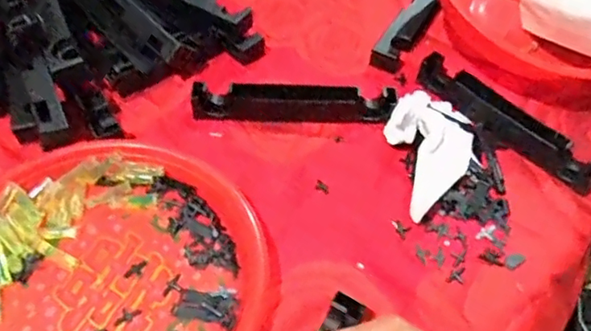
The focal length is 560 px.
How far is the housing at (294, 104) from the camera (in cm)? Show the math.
Edges: (191, 100), (394, 106)
True span ≈ 19.5 cm
Span in the image = sqrt((394 - 191)^2 + (106 - 100)^2) = 203 px
Depth = focal length * true span / span in the image = 560 * 19.5 / 203 = 53.8 cm
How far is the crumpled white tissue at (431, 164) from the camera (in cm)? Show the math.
Edges: (404, 94), (438, 201)
True span ≈ 10.1 cm
Span in the image = sqrt((438 - 404)^2 + (201 - 94)^2) = 112 px
Depth = focal length * true span / span in the image = 560 * 10.1 / 112 = 50.5 cm
